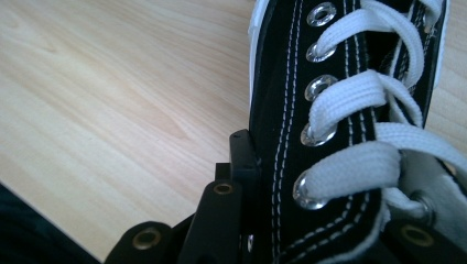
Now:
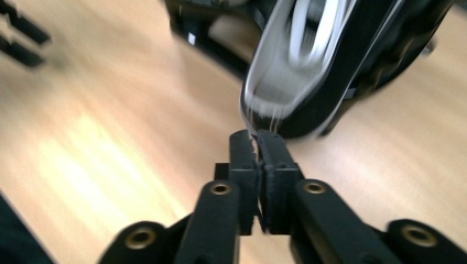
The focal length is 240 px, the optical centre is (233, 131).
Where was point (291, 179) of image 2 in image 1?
on the gripper
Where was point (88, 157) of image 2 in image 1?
[46, 83]
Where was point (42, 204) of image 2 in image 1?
[10, 155]
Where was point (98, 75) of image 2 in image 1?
out of view
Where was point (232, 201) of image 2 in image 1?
on the gripper
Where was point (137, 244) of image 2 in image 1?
on the gripper
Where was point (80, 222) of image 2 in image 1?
[62, 169]
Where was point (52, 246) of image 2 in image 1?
[38, 204]
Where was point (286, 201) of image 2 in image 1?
on the gripper
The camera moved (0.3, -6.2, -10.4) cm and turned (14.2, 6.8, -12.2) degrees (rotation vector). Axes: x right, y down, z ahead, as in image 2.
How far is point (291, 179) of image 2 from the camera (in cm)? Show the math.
Match in image 1: it moves with the camera, so can't triangulate
Depth by eye ≈ 7.6 cm
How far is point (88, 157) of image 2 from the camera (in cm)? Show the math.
Match in image 1: (46, 83)
Lens distortion: small
With the camera's turn undone = (46, 83) rotated by (-14.2, -6.8, 12.2) degrees = (14, 97)
Disparity in x = 14 - 88 = -74 px
Pixels from centre = 14 - 233 = -219 px
Depth = (focal length * move right - pixels from centre * move ahead) / disparity = (240 * 0.3 - (-219) * (-10.4)) / (-74) = (72 - 2277.6) / (-74) = -2205.6 / (-74) = 29.8 cm
